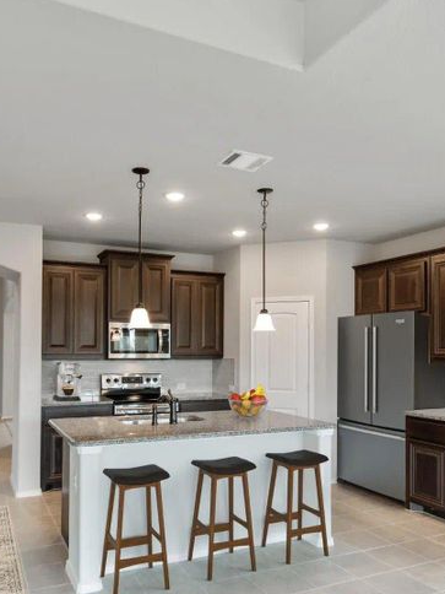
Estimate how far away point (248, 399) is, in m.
3.95
